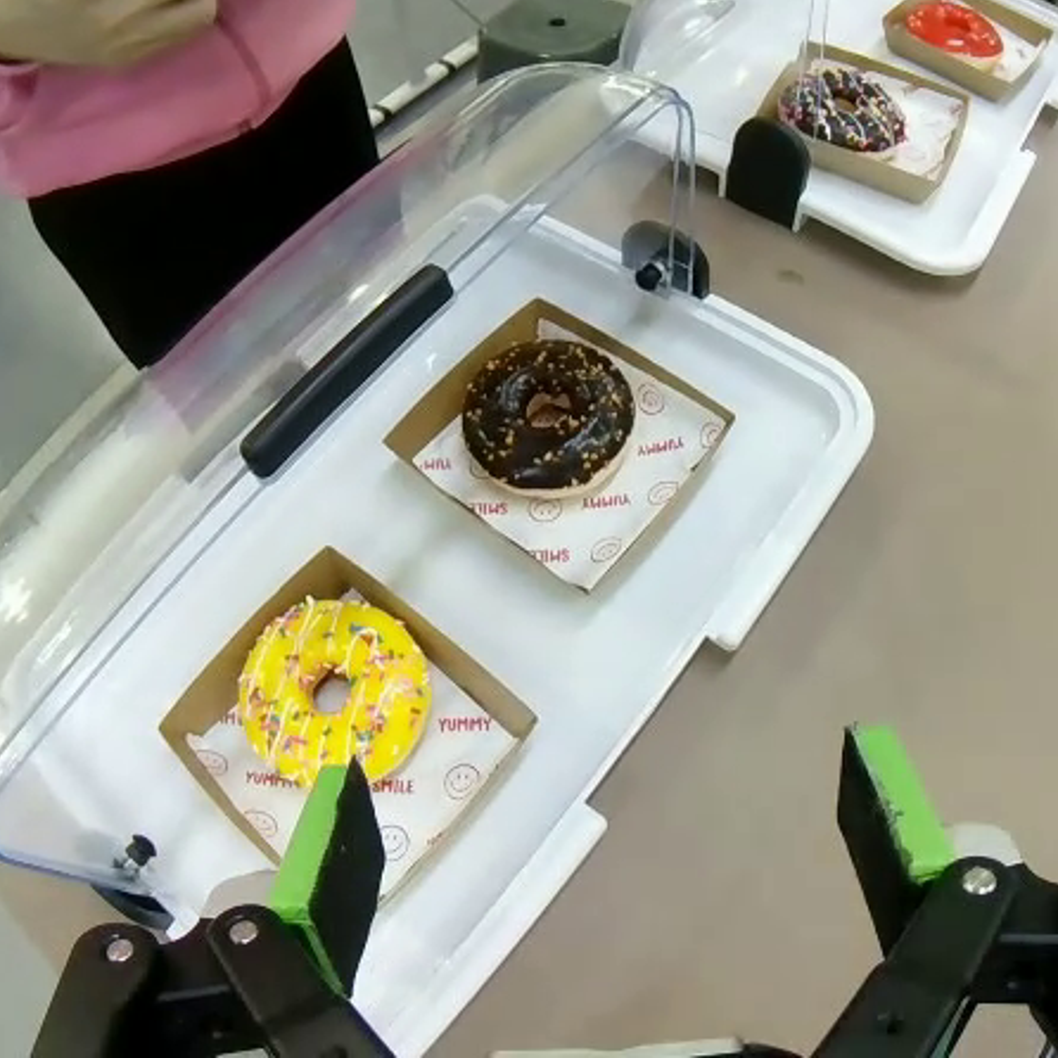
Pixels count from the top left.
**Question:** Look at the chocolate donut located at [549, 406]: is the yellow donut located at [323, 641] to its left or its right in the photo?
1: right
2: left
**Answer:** 2

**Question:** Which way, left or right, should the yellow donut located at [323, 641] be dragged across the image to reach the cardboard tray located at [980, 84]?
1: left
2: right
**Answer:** 2

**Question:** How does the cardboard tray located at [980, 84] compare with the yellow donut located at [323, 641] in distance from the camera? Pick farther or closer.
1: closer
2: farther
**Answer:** 2

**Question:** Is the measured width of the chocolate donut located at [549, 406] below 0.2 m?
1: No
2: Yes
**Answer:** 2

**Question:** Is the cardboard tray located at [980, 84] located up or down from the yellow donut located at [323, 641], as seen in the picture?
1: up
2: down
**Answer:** 1

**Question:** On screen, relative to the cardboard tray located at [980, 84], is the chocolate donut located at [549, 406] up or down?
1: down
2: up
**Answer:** 1

